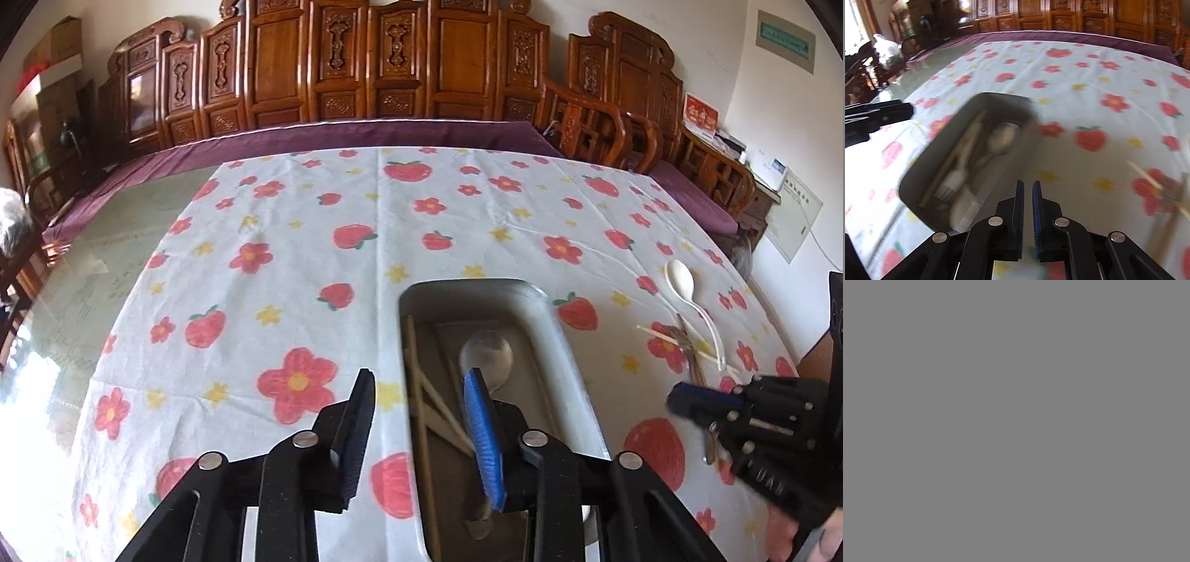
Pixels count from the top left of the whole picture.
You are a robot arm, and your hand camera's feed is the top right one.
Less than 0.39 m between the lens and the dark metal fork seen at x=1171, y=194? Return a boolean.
true

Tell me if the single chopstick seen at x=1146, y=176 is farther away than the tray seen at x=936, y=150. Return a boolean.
false

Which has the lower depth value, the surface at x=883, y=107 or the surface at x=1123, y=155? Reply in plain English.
the surface at x=883, y=107

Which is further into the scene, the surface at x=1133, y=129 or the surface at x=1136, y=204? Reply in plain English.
I think the surface at x=1133, y=129.

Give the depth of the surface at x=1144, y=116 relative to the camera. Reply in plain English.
The camera is 0.256 m from the surface at x=1144, y=116.

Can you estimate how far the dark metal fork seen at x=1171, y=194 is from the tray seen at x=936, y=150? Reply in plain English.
That's roughly 0.330 m.

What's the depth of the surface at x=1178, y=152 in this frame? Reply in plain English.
Roughly 0.195 m from the viewpoint.

